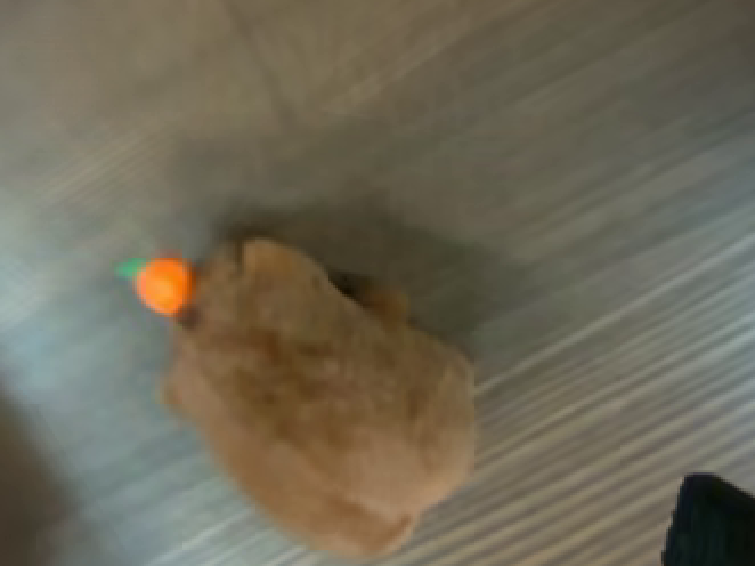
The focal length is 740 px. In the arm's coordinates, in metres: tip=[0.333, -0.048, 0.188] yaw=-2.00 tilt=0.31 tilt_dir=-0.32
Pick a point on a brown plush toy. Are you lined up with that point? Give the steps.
Brown plush toy: at (320, 391)
Spot straight below the gripper: (343, 255)
Error right in the picture ≈ -0.005 m
Error up in the picture ≈ -0.028 m
Picture right, in the arm's axes = (cos(yaw), sin(yaw)) = (cos(-2.00), sin(-2.00)) = (-0.416, -0.909)
Picture up, in the arm's axes = (-sin(yaw), cos(yaw)) = (0.909, -0.416)
Move = error right × picture right + error up × picture up = -0.005 × (-0.416, -0.909) + (-0.028) × (0.909, -0.416) = (-0.023, 0.016) m
Goal = tip + move = (0.333, -0.048) + (-0.023, 0.016) = (0.310, -0.032) m
Length of the move = √((-0.023)² + 0.016²) = 0.028 m
Lined up (within 0.02 m)? 0.028 ≥ 0.02, so no
